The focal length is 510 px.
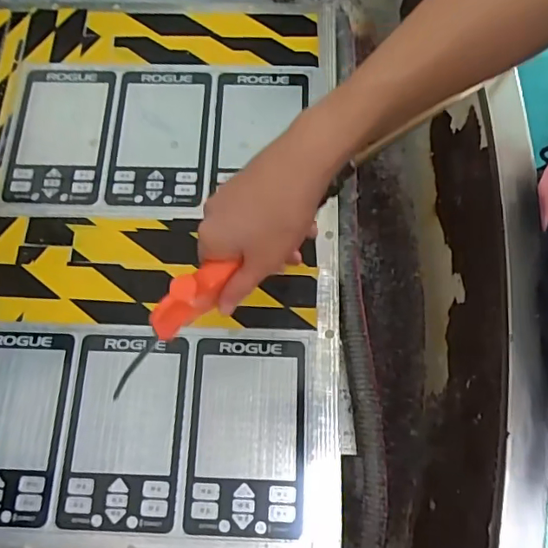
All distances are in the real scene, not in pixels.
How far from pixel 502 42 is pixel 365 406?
36.5cm

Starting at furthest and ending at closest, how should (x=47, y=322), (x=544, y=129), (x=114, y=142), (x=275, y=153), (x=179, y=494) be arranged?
(x=544, y=129)
(x=114, y=142)
(x=47, y=322)
(x=179, y=494)
(x=275, y=153)

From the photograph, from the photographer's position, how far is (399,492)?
0.678 meters

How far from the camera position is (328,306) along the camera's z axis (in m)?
0.565

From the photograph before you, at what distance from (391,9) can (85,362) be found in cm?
75.7

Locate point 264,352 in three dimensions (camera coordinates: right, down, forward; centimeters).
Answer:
(-1.1, 8.4, 54.8)

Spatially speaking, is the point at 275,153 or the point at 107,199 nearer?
the point at 275,153

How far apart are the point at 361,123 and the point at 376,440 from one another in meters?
0.348

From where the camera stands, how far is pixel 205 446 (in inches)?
20.54

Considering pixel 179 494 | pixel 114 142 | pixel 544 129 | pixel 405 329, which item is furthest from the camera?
pixel 544 129

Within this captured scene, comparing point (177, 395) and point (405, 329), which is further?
point (405, 329)

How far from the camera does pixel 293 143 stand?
1.071 feet

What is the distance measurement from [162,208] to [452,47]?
383 millimetres

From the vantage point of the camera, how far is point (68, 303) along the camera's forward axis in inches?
22.27

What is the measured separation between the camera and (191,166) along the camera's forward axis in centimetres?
61.8

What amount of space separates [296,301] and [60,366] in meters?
0.264

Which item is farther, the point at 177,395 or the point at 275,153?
the point at 177,395

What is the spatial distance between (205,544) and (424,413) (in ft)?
1.118

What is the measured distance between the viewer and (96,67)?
663 mm

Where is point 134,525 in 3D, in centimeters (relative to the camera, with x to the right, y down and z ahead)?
(-13.5, 24.4, 49.6)

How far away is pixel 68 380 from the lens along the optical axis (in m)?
0.545

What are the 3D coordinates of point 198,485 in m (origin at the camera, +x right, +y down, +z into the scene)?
(-0.075, 0.209, 0.508)

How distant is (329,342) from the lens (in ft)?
1.802
